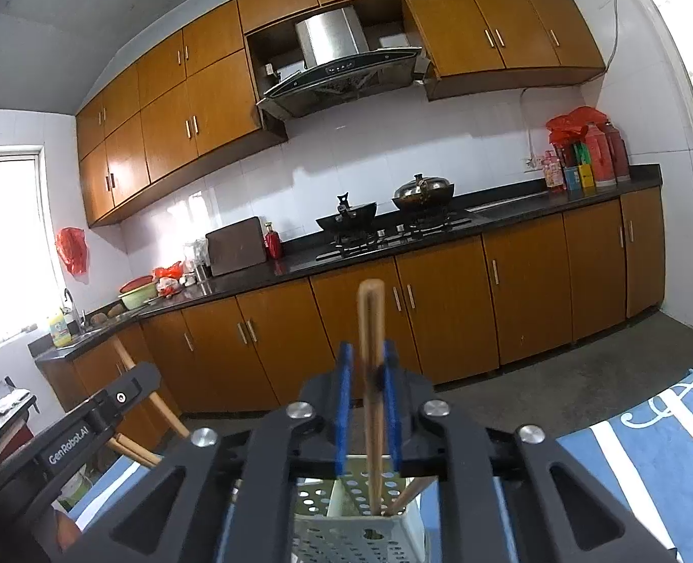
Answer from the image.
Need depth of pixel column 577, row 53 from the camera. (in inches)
39.8 in or so.
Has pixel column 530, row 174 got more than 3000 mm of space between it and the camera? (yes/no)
no
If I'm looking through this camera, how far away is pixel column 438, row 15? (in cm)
That's 110.7 cm.
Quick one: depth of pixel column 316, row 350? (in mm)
Around 1429 mm.
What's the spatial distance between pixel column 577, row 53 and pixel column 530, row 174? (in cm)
approx 85.8 cm
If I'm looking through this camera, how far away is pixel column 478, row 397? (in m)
About 1.282 m from the camera.
